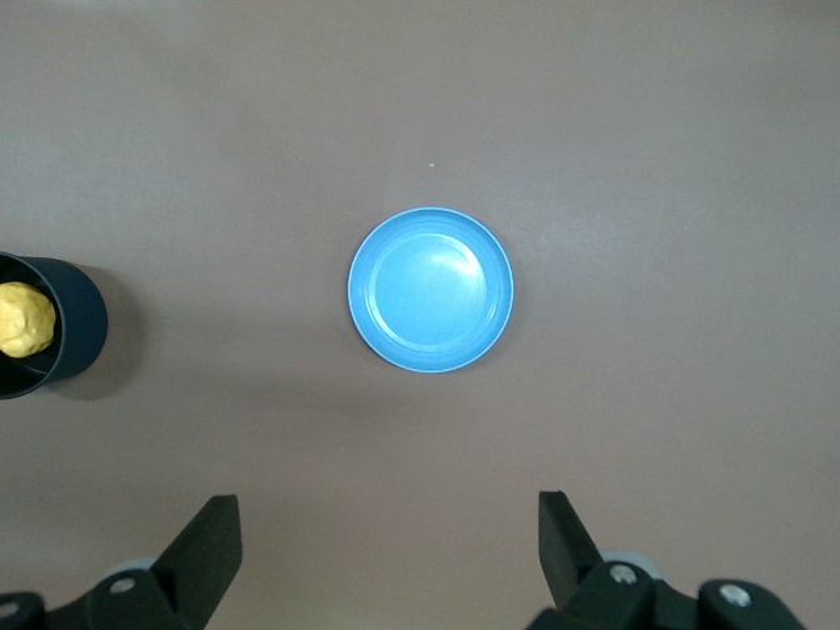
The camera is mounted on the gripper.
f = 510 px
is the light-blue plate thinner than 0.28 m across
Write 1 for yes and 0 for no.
1

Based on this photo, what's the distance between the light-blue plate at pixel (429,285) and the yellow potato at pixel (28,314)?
approximately 0.485 m

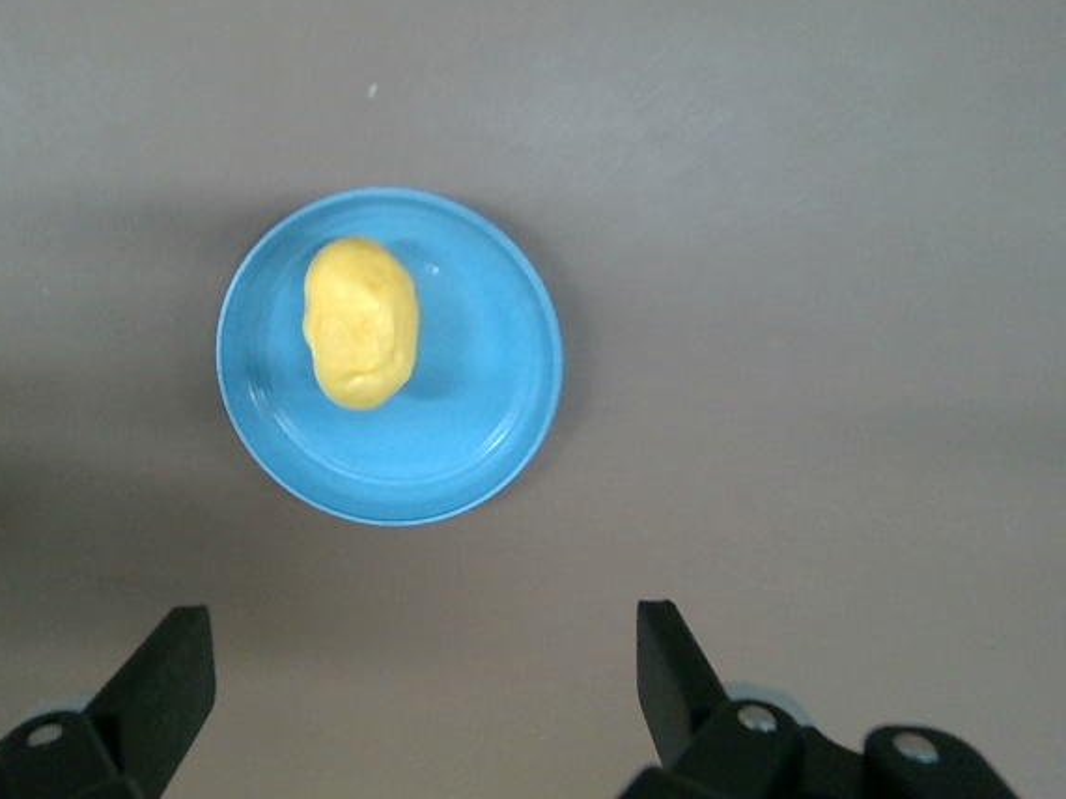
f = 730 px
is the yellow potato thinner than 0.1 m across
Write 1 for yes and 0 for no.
1

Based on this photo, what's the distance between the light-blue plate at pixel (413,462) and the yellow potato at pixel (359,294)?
approximately 0.120 m

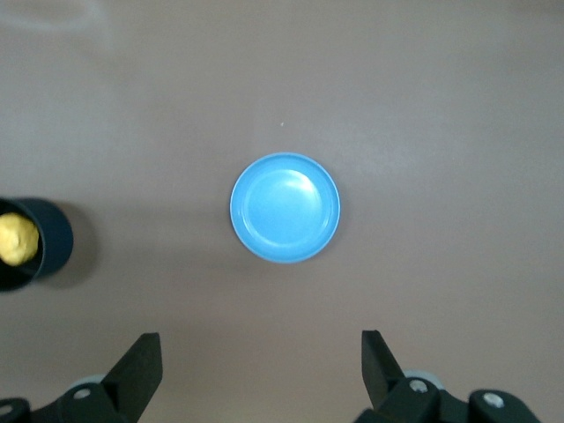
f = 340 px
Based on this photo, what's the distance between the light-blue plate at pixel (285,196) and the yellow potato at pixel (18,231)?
approximately 0.490 m

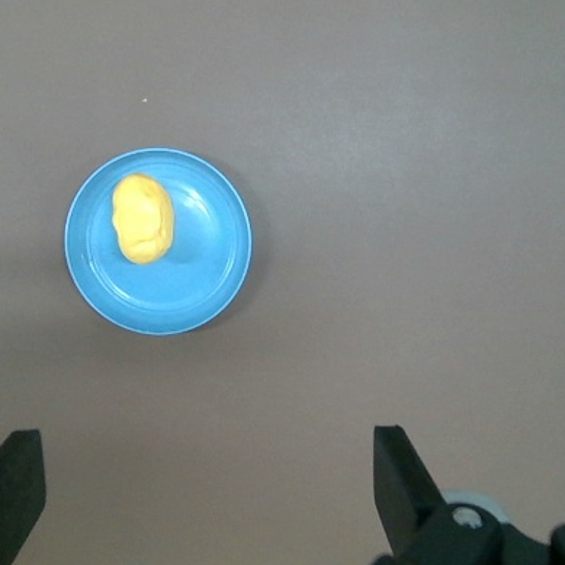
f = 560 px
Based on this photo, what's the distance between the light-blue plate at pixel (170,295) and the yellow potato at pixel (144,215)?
approximately 0.103 m

